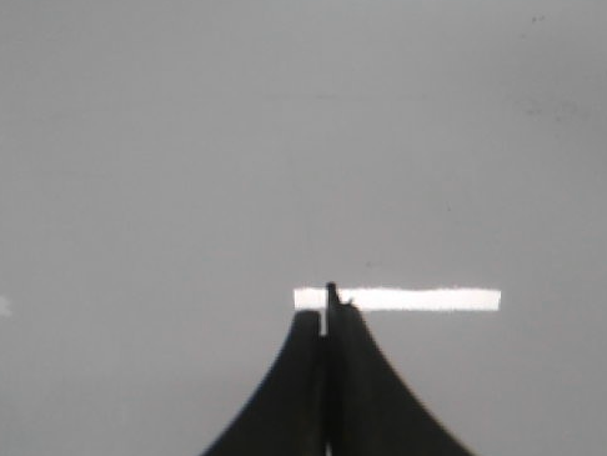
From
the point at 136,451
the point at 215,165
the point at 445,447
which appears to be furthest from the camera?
the point at 215,165

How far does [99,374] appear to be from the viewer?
0.347 meters

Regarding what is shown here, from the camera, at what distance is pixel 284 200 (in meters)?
0.357

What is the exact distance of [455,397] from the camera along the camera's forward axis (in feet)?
1.083

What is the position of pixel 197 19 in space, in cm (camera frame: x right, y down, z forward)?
(-6.6, -13.1, 38.1)

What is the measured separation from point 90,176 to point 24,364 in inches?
4.32

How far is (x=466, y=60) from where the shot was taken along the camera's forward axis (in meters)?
0.363

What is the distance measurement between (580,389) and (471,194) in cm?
11.6

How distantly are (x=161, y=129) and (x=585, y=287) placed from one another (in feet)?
0.845

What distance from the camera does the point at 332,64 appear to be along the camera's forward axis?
0.369 meters

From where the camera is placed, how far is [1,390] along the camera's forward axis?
1.146 ft

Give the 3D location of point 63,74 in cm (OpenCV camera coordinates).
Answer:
(-14.9, -9.5, 38.2)

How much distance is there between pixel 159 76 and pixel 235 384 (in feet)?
0.616

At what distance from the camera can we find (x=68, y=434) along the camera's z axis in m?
0.342

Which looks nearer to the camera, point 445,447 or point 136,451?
point 445,447

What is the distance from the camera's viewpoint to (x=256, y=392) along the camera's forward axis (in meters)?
0.084

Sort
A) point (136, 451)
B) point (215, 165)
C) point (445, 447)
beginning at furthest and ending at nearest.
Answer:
point (215, 165)
point (136, 451)
point (445, 447)

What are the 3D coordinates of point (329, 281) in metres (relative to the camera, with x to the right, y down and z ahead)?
(0.014, 0.030, 0.347)

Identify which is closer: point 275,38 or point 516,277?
point 516,277

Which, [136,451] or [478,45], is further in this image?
[478,45]

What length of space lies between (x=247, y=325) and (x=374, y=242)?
8.4cm

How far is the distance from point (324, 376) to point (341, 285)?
256 mm

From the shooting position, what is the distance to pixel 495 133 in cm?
35.4
